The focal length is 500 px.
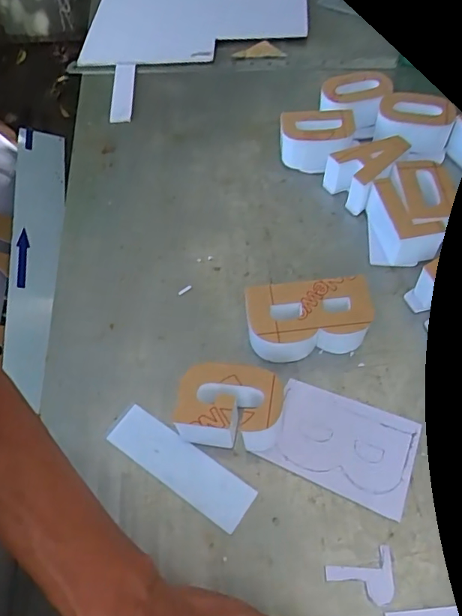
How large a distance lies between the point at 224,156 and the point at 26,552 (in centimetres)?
48.5

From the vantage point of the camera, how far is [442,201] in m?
0.491

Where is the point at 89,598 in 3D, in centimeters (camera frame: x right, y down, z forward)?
(-7.9, 16.2, 27.9)

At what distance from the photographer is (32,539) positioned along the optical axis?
278 millimetres

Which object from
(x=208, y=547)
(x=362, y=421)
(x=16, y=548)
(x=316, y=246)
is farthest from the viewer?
(x=316, y=246)

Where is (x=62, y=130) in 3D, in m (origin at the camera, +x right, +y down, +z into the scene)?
(-0.633, -0.670, 1.884)

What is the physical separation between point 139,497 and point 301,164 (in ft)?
1.329

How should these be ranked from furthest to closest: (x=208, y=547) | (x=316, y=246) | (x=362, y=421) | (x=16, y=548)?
1. (x=316, y=246)
2. (x=362, y=421)
3. (x=208, y=547)
4. (x=16, y=548)

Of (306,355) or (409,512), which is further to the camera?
(306,355)

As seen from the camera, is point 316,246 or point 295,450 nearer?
point 295,450

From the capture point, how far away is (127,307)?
1.648 ft

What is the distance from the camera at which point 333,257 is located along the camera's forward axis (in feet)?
1.702

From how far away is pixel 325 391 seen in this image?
43.9cm

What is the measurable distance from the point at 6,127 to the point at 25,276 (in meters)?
0.612

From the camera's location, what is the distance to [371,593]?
35.9 centimetres

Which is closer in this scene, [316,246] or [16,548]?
[16,548]

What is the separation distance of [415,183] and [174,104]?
44.5cm

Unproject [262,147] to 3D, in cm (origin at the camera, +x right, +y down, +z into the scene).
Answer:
(4.0, -20.4, 63.6)

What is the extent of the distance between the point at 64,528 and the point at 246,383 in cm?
17.4

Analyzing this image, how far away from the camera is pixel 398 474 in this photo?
0.398 meters

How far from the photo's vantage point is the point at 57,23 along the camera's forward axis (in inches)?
78.05

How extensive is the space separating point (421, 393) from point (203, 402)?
0.626 ft

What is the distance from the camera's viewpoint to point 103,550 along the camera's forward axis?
0.290 m
